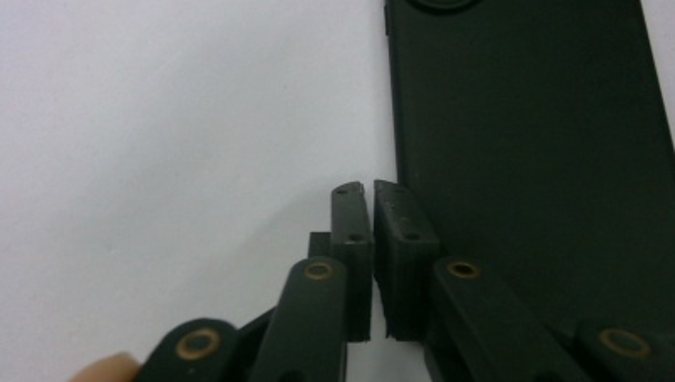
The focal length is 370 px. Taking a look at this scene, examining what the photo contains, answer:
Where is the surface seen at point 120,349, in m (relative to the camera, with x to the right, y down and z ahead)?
(-0.068, 0.049, 0.113)

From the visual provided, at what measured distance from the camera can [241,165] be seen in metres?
0.124

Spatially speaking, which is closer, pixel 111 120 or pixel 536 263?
pixel 536 263

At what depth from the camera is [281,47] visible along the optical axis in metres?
0.132

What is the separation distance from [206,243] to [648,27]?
165 mm

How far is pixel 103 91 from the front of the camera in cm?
13.3

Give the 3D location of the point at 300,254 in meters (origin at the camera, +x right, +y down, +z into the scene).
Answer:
(-0.012, 0.020, 0.117)

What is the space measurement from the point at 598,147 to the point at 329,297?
0.275ft

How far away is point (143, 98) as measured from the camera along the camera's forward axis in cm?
13.1

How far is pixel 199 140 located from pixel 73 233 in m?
0.052

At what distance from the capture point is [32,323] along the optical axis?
0.117 m

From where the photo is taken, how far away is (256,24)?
135 millimetres

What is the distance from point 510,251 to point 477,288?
3.7cm

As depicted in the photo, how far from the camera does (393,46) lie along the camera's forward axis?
0.126 metres

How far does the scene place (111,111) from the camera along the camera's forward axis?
13.1 centimetres

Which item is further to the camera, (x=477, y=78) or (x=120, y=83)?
(x=120, y=83)

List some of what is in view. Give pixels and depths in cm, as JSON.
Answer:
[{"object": "case", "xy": [537, 153], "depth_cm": 9.7}]
